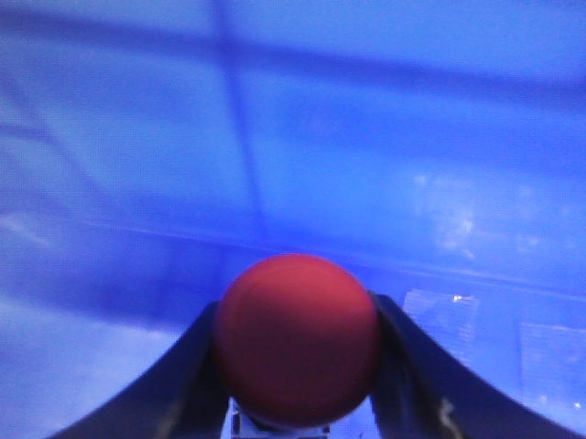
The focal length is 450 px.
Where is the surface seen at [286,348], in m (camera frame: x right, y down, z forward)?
(-0.001, 0.028, 0.091)

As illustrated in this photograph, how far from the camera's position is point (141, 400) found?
72 millimetres

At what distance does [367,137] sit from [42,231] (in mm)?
163

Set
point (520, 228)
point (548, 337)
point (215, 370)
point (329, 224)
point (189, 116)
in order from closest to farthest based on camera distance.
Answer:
point (215, 370), point (189, 116), point (520, 228), point (329, 224), point (548, 337)

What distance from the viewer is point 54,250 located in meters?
0.203

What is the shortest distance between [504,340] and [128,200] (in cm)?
16.7

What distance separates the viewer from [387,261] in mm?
194

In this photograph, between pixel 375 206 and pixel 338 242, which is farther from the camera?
pixel 338 242

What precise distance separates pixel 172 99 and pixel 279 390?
7.4 centimetres

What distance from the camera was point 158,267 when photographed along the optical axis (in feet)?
0.660

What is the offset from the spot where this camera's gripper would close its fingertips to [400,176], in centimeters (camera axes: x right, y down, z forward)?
(2.9, -4.1, 1.3)

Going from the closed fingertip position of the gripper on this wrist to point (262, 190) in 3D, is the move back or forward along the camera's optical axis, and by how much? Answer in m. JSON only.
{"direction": "forward", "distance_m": 0.037}

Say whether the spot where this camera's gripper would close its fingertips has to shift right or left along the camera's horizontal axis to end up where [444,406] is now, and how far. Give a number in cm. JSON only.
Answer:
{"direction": "right", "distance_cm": 2.0}

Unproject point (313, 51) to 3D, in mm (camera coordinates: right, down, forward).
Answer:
(5, -32, 91)

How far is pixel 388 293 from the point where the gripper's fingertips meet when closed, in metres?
0.091

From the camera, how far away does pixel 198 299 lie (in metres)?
0.196

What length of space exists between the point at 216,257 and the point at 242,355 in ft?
0.380

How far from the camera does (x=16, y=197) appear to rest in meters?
0.194

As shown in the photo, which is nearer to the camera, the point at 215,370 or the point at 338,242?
the point at 215,370

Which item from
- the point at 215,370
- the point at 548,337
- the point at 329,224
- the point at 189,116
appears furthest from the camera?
the point at 548,337

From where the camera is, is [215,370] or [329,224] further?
[329,224]

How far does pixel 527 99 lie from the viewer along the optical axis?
0.094 metres

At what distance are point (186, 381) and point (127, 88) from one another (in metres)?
0.073

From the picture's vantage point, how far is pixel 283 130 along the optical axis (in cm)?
11.8

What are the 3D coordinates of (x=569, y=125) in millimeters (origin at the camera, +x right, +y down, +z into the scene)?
(61, -18, 99)

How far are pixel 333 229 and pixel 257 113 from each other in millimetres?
73

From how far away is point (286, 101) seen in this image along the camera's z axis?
0.107 meters
